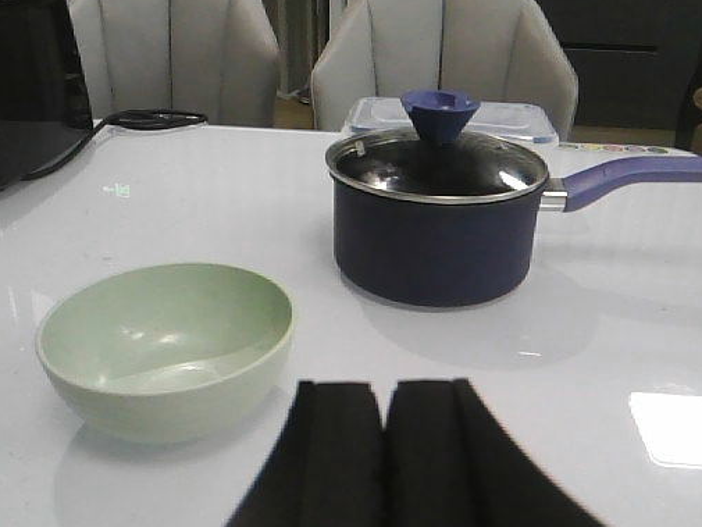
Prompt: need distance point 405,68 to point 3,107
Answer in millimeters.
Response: ~805 mm

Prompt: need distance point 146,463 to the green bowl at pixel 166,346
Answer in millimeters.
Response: ~108 mm

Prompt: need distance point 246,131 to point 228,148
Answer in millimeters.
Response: ~70 mm

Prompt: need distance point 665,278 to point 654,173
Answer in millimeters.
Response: ~101 mm

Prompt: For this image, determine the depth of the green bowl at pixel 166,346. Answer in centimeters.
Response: ~46.4 cm

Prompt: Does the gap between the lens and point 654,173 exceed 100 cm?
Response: no

